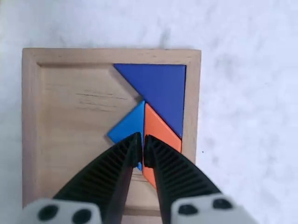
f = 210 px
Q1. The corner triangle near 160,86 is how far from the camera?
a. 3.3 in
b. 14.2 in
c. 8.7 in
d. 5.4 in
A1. d

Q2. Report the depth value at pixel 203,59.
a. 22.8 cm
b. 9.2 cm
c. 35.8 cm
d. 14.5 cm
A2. d

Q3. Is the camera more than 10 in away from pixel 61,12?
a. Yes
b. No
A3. b

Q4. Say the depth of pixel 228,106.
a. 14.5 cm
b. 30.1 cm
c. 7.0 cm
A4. a

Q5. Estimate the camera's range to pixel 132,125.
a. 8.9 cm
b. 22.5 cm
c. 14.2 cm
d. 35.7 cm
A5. c

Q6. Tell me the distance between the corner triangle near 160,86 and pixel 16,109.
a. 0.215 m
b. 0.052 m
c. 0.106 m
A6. c

